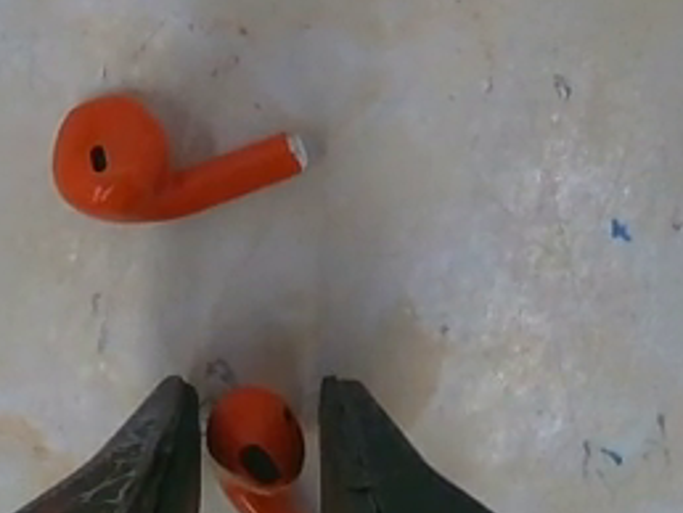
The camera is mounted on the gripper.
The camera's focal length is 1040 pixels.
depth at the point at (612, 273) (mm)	148
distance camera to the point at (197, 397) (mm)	147
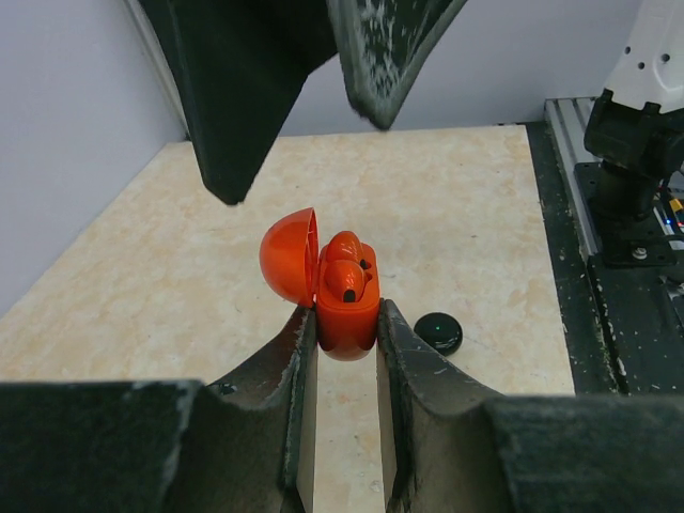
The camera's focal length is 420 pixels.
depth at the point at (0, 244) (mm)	562
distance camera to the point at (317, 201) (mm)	636
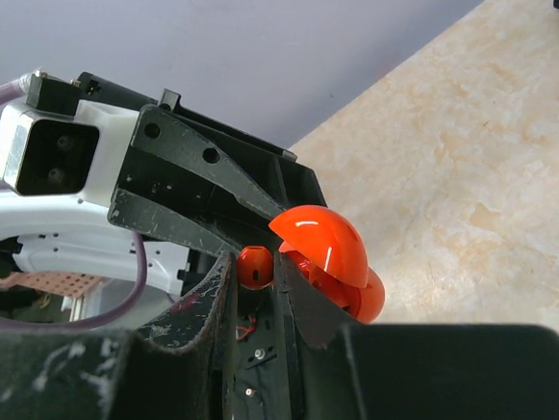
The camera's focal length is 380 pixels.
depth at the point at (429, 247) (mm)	457
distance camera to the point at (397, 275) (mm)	465
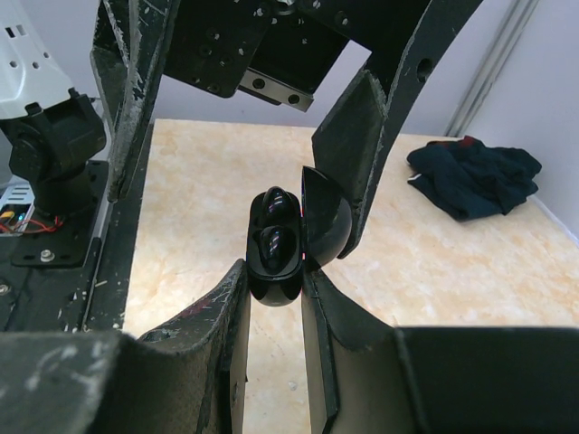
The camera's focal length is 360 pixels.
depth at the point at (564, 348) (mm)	33
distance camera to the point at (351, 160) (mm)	144
